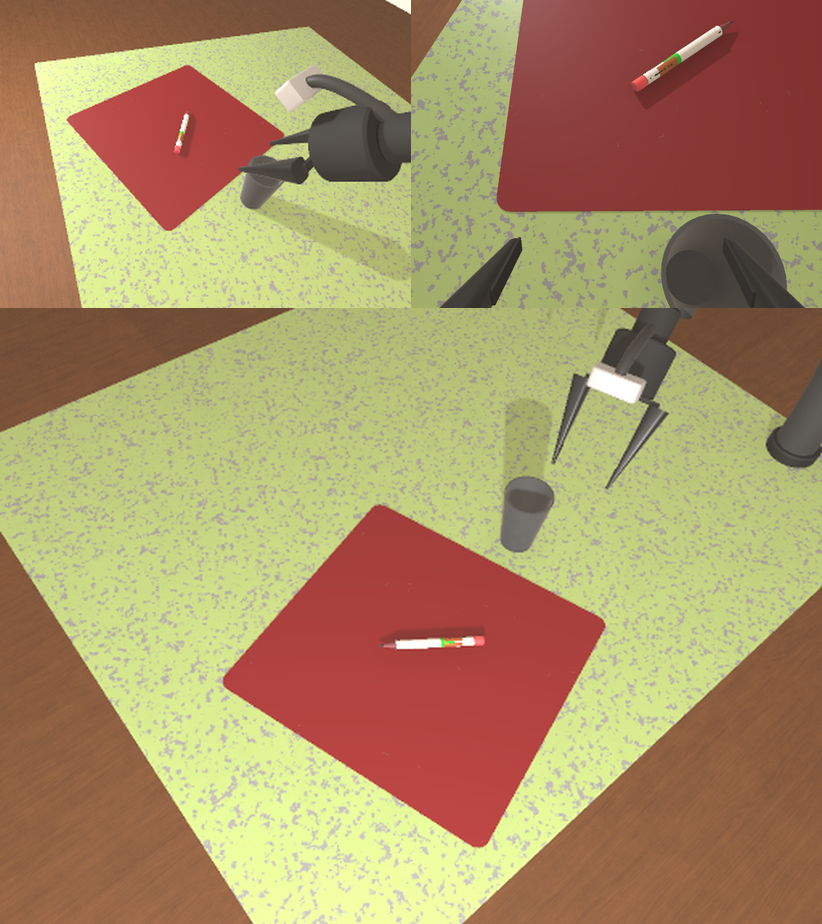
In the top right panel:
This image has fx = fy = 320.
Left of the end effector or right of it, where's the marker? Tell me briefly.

Right, that's it.

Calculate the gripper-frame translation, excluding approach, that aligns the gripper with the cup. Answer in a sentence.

78 millimeters to the right and 117 millimeters down should do it.

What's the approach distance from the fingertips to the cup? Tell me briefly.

About 142 millimeters along the axis.

